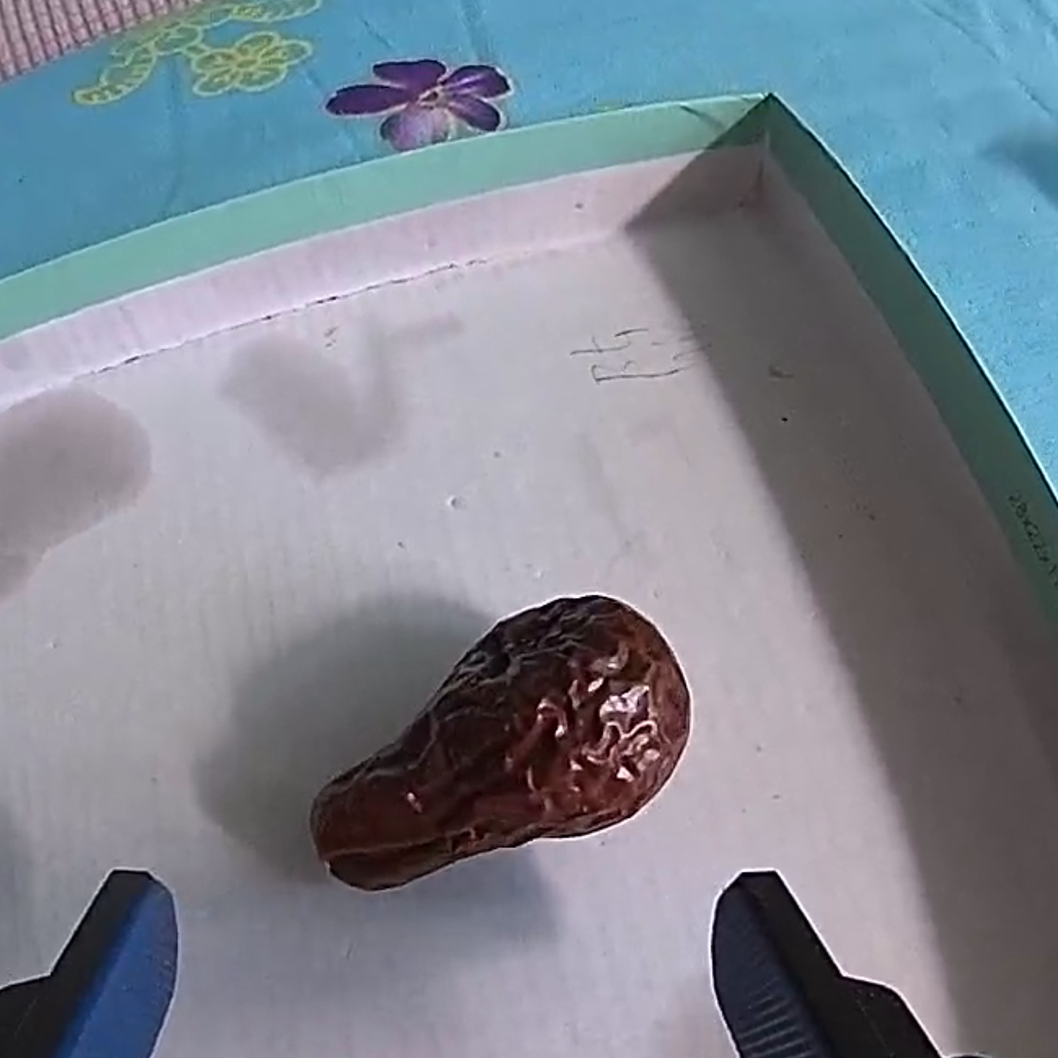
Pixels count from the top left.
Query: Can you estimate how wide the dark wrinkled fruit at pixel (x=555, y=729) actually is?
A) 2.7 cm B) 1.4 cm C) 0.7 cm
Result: A
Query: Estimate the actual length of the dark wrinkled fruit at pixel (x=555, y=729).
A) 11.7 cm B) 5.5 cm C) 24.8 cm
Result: B
